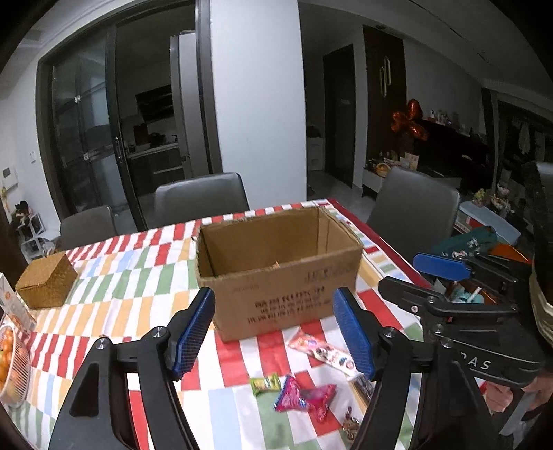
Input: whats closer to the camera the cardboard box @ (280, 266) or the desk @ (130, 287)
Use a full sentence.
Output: Between the desk @ (130, 287) and the cardboard box @ (280, 266), the nearer to the camera turns out to be the cardboard box.
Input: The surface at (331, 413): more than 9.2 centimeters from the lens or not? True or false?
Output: true
